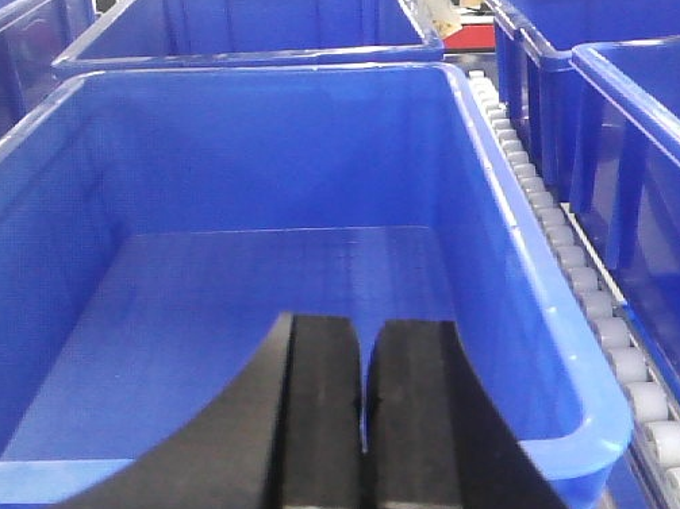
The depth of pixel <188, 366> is 483 mm.
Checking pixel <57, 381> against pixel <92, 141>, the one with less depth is pixel <57, 381>.
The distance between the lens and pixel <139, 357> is 494 mm.
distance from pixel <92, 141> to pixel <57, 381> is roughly 199 mm
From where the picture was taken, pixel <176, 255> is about 604 mm away.
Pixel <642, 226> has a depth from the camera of 496 mm.
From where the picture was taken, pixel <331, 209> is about 621 mm away.
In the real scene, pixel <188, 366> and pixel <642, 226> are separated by 348 mm, point to point.
